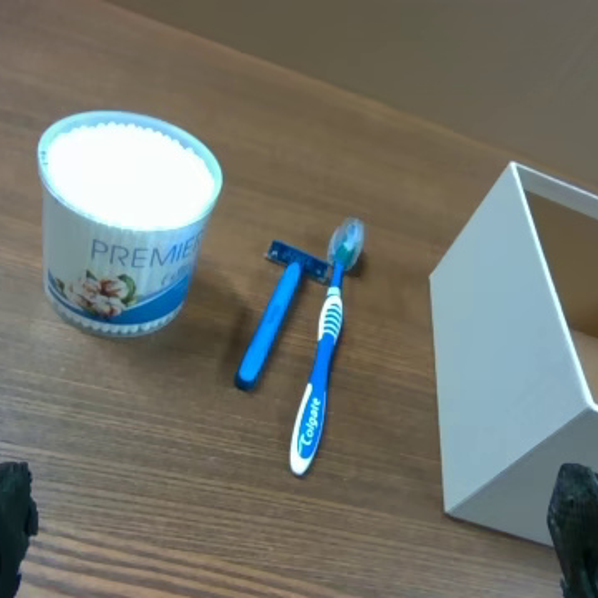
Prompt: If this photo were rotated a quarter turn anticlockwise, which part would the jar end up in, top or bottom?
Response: bottom

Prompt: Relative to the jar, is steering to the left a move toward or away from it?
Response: toward

